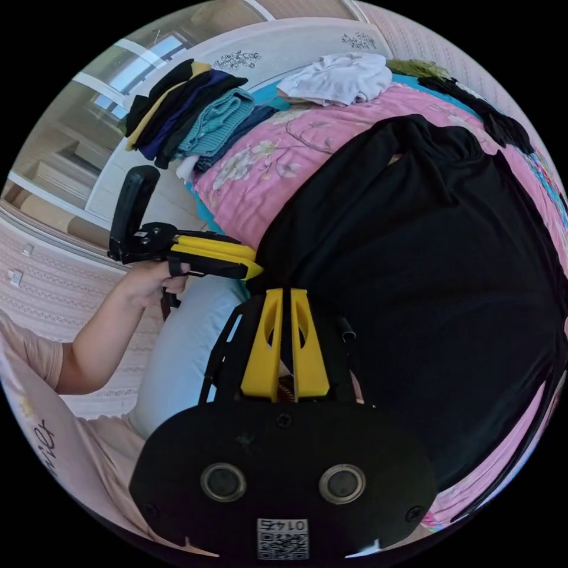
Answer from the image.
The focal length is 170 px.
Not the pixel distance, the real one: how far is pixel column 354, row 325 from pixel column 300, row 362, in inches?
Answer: Around 5 inches.
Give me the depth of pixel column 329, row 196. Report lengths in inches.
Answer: Around 8 inches.
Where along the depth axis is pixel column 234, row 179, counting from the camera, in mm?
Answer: Around 307 millimeters.
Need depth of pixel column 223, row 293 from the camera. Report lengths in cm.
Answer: Around 27 centimeters.
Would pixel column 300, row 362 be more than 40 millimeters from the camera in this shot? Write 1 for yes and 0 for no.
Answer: 1
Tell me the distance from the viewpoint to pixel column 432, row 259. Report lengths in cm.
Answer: Around 13 centimeters.
